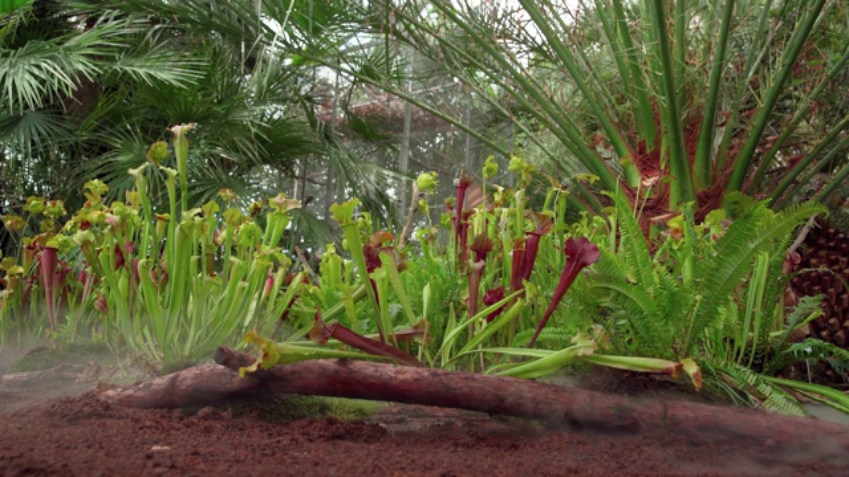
What width must the gripper clear to close on the fern frond at pixel (742, 256)?
Answer: ~0.09m
Estimate, in the real 3D scene, the distance from the fern frond at pixel (742, 256) to the tree trunk at pixel (476, 400).
Answer: ~0.69m
